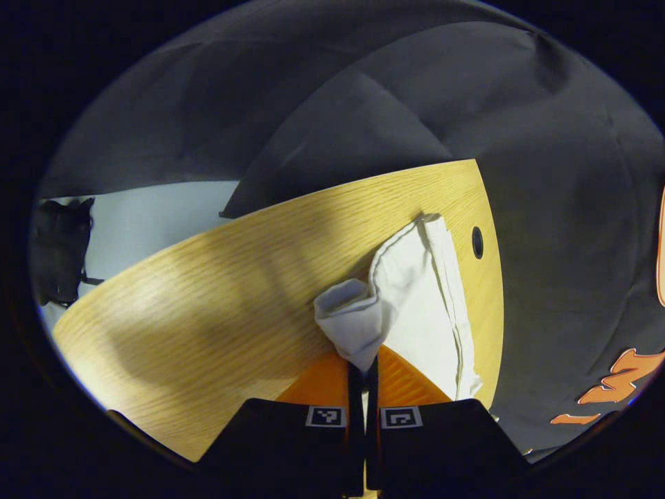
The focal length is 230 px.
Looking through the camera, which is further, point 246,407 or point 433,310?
point 433,310

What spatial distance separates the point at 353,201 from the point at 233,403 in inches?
6.82

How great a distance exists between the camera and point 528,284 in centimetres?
35.8

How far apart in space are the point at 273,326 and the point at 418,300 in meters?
0.133

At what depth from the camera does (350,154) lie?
438mm

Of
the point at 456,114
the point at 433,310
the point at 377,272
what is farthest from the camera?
the point at 456,114

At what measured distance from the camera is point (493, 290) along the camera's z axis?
380 millimetres

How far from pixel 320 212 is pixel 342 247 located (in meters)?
0.031

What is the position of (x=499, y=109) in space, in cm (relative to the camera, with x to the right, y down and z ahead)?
(26.9, -27.9, 22.2)

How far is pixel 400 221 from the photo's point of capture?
7.54 inches

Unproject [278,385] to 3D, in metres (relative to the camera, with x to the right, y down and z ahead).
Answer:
(-0.036, 0.093, 0.109)

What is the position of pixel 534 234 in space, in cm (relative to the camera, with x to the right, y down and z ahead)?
(40.9, -3.9, 31.4)

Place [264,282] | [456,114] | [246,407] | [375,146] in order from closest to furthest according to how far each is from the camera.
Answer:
[246,407] → [264,282] → [456,114] → [375,146]

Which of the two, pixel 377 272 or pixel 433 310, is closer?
pixel 377 272

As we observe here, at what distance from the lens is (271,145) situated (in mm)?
427

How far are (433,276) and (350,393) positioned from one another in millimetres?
165

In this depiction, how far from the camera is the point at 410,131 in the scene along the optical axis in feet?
1.150

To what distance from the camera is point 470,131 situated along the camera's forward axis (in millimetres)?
305

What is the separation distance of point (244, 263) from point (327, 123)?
1.227ft

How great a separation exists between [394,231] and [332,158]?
34.7cm

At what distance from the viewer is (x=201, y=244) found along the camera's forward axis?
3.78 inches

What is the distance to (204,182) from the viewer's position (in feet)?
1.894

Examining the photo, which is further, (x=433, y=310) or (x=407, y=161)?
(x=407, y=161)
